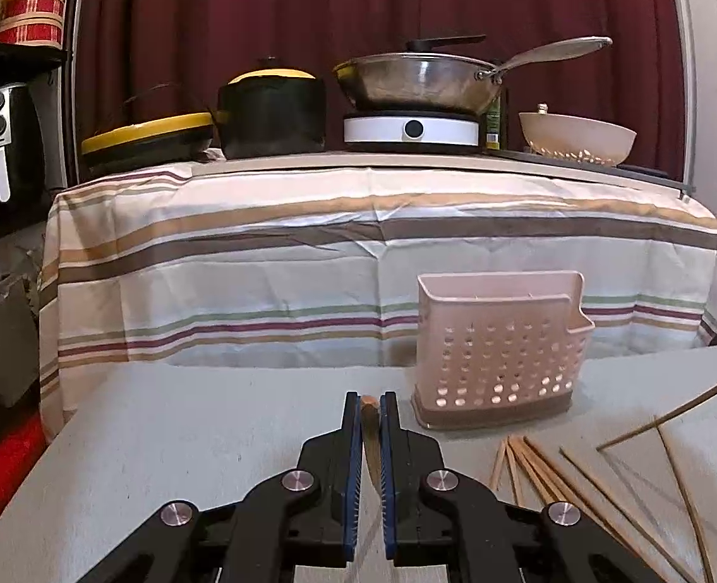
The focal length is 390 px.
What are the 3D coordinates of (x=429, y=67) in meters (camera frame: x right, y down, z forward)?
(0.109, -0.357, 0.538)

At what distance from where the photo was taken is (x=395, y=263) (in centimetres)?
54.0

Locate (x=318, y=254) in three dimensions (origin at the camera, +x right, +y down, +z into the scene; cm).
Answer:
(-5.6, -5.1, 54.2)

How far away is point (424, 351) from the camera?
368 millimetres

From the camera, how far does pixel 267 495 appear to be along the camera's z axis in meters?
0.07

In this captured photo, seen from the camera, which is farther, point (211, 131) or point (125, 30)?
point (125, 30)

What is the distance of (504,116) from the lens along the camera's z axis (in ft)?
2.77

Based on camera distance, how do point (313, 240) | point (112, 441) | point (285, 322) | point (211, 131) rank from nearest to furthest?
point (112, 441), point (313, 240), point (285, 322), point (211, 131)

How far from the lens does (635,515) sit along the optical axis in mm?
236

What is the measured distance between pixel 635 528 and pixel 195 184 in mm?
699

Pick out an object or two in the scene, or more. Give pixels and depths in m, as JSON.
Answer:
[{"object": "pink perforated caddy", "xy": [501, 350], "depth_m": 0.345}, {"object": "loose chopsticks", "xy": [548, 470], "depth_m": 0.306}, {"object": "striped tablecloth", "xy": [308, 255], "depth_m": 0.543}]

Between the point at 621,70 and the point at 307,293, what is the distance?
107.7cm

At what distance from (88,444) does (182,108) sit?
0.95 meters

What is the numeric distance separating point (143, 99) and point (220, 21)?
0.31 meters

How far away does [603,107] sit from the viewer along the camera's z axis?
2.938 ft

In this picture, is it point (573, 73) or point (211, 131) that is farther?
point (573, 73)

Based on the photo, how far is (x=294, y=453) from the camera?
349 mm

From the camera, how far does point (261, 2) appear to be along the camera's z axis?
0.85m
